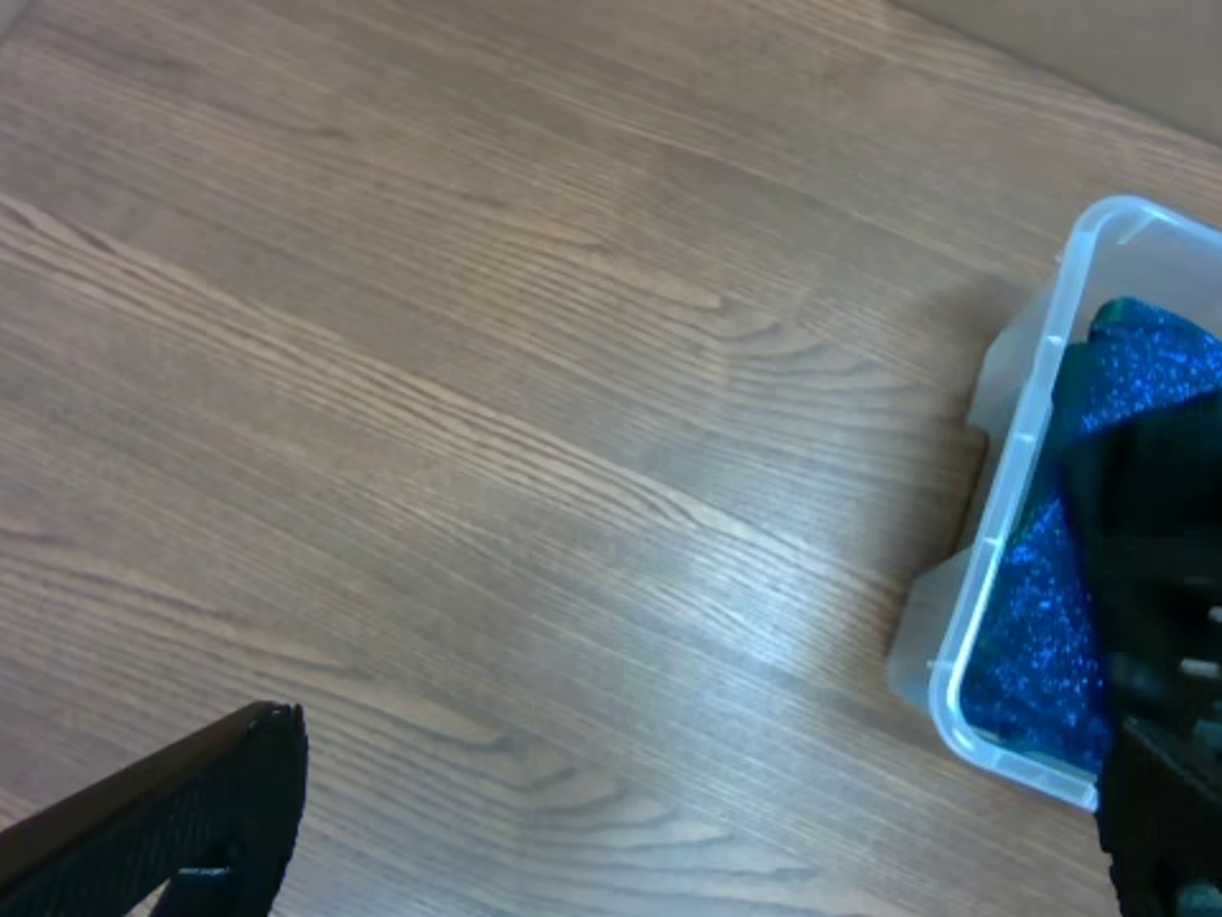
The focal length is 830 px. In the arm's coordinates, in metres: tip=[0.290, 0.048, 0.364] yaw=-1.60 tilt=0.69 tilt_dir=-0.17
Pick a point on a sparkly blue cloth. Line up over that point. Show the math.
Sparkly blue cloth: pixel (1149, 360)
Where the gripper would land: (616, 675)
Gap right in the image ≈ 0.246 m
Gap up in the image ≈ 0.149 m
Image right, in the arm's axes = (cos(yaw), sin(yaw)) = (cos(-1.60), sin(-1.60)) = (-0.029, -1.000)
Image up, in the arm's axes = (-sin(yaw), cos(yaw)) = (1.000, -0.029)
Move = gap right · image right + gap up · image up = 0.246 · (-0.029, -1.000) + 0.149 · (1.000, -0.029) = (0.142, -0.250) m
Goal = tip + move = (0.290, 0.048) + (0.142, -0.250) = (0.432, -0.202) m
Length of the move = √(0.142² + (-0.250)²) = 0.288 m
Already lined up (within 0.02 m)? 0.288 ≥ 0.02, so no
